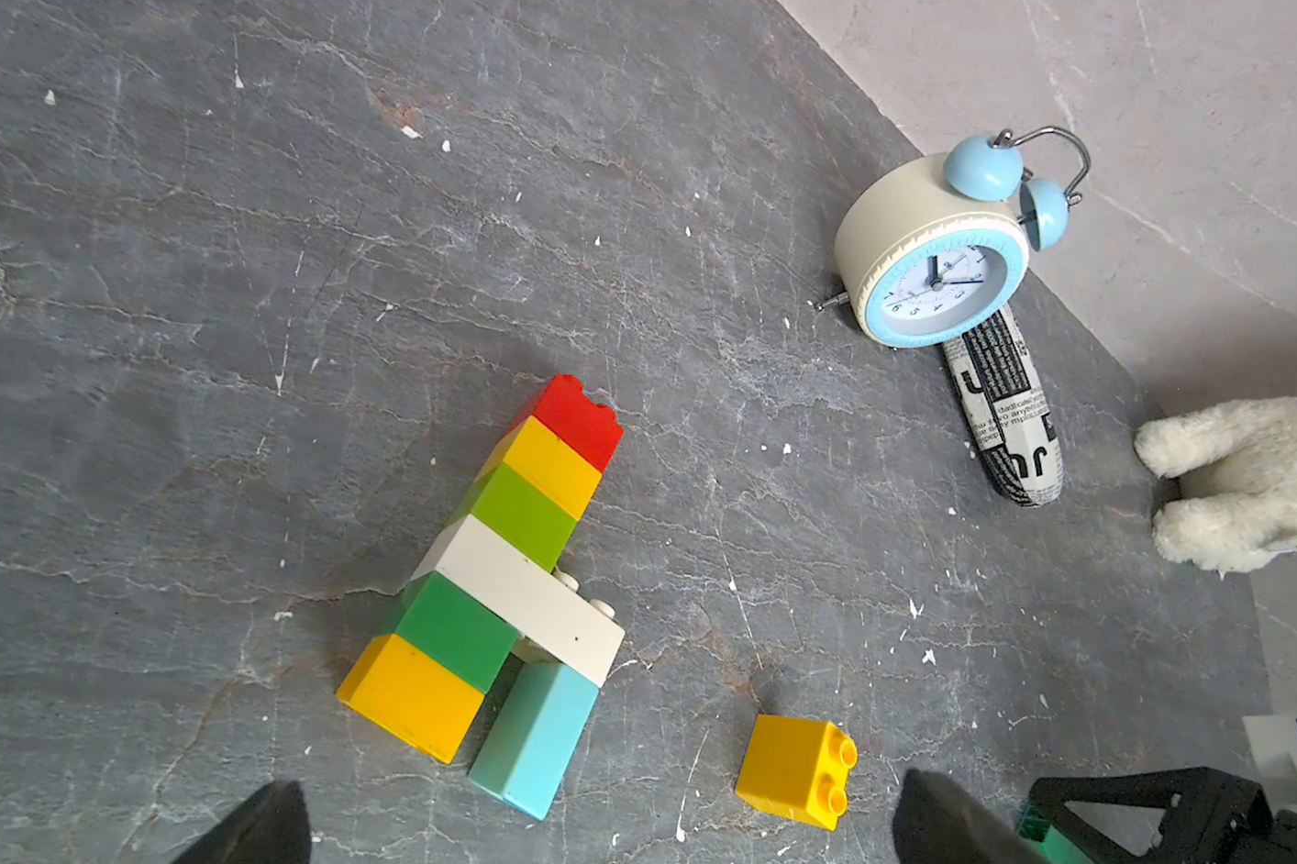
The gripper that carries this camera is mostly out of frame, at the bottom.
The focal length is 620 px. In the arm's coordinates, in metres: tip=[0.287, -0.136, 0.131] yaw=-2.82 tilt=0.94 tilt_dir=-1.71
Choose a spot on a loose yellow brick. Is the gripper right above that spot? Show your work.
Loose yellow brick: pixel (798, 770)
Going straight down, the gripper lands at: (405, 765)
Gap right in the picture ≈ 0.136 m
Gap up in the picture ≈ -0.005 m
Picture right, in the arm's axes = (cos(yaw), sin(yaw)) = (cos(-2.82), sin(-2.82)) = (-0.949, -0.316)
Picture up, in the arm's axes = (-sin(yaw), cos(yaw)) = (0.316, -0.949)
Move = gap right × picture right + gap up × picture up = 0.136 × (-0.949, -0.316) + (-0.005) × (0.316, -0.949) = (-0.131, -0.038) m
Goal = tip + move = (0.287, -0.136) + (-0.131, -0.038) = (0.156, -0.174) m
Length of the move = √((-0.131)² + (-0.038)²) = 0.136 m
Lined up (within 0.02 m)? 0.136 ≥ 0.02, so no
